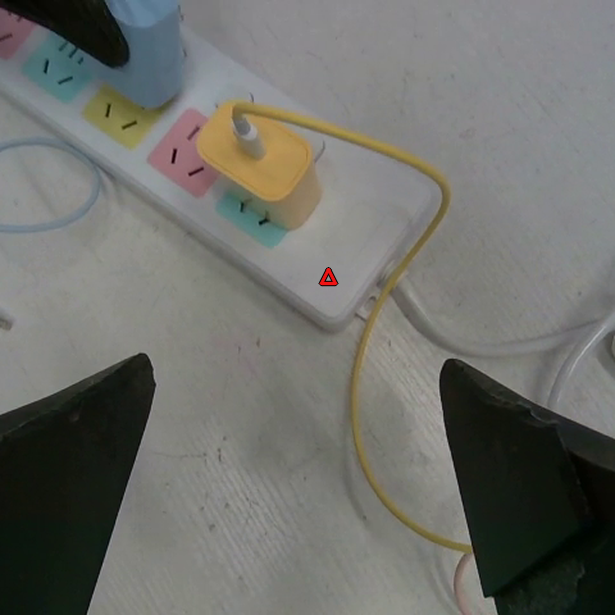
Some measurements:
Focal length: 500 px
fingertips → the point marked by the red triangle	7.9 cm.
